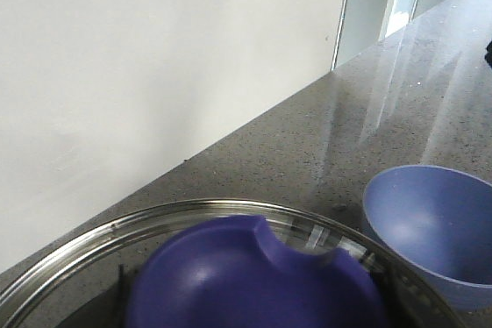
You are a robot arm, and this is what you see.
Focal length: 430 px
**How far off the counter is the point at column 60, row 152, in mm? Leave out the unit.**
92

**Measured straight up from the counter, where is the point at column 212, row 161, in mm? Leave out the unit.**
0

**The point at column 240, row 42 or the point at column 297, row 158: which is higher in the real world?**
point at column 240, row 42

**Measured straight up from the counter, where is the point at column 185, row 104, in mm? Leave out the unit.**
77

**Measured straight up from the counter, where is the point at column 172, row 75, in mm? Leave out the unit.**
116

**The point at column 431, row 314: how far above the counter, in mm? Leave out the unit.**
241

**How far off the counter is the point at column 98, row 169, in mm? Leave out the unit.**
56

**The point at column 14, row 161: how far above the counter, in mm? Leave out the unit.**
103

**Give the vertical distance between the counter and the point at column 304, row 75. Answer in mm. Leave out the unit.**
22

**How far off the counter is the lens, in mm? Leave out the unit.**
312

